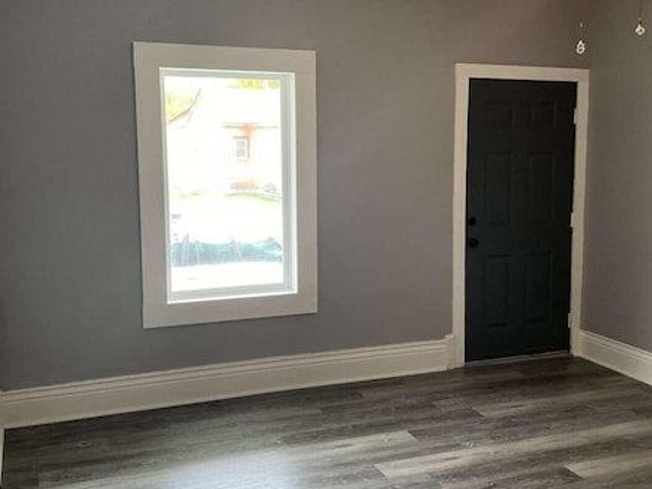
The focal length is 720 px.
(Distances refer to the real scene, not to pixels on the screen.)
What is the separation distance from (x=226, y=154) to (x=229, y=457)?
70.7 inches

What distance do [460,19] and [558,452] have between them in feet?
9.06

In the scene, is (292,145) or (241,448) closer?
(241,448)

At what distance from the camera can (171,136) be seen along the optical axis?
4.29 metres

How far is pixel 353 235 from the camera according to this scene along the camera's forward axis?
4.63 meters

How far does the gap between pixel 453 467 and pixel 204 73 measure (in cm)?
258

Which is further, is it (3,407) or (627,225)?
(627,225)

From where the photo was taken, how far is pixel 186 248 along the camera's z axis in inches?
173

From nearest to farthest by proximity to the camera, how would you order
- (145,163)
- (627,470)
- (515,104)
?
(627,470) → (145,163) → (515,104)

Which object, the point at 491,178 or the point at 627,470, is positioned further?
the point at 491,178

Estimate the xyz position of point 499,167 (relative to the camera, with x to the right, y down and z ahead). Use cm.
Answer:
(119, -53, 493)

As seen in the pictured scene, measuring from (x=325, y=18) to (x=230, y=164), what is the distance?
41.8 inches

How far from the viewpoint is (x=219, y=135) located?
4382mm

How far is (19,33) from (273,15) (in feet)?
4.55

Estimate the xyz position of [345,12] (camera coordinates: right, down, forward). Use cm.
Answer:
(12, -143, 445)

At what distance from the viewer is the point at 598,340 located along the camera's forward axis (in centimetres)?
507

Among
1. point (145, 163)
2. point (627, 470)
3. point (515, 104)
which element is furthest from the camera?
point (515, 104)

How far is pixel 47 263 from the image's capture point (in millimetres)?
4004

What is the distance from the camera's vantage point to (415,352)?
4.86m

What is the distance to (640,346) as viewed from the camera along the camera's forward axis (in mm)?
4712

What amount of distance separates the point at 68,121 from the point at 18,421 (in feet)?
5.39

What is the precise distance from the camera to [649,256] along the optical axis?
4610 mm

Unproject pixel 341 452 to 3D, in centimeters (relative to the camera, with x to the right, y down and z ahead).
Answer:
(8, 104, 362)
